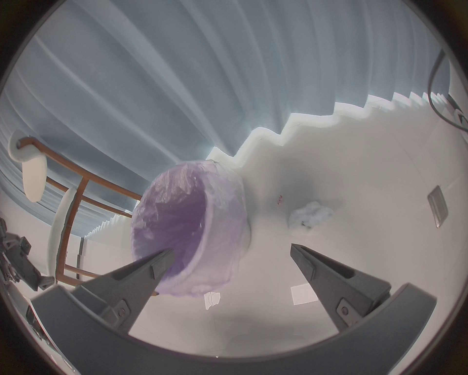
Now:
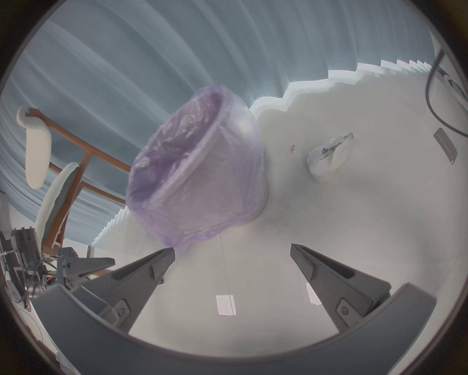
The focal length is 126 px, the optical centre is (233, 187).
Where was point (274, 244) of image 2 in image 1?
[250, 285]
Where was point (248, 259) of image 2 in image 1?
[228, 292]
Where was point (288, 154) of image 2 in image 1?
[274, 205]
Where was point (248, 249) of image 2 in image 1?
[229, 284]
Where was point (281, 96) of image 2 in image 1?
[279, 132]
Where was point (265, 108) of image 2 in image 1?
[261, 139]
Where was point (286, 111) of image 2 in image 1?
[282, 146]
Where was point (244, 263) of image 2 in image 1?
[225, 294]
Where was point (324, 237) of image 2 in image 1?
[289, 287]
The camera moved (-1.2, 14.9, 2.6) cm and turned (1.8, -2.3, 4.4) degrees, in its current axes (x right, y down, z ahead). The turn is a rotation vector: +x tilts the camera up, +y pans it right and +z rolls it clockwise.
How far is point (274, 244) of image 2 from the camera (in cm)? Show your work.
Match in image 1: (250, 285)
Lens distortion: too large to triangulate
Estimated depth ≈ 25.4 cm
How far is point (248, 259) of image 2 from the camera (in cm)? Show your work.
Match in image 1: (228, 292)
Lens distortion: too large to triangulate
Estimated depth ≈ 26.4 cm
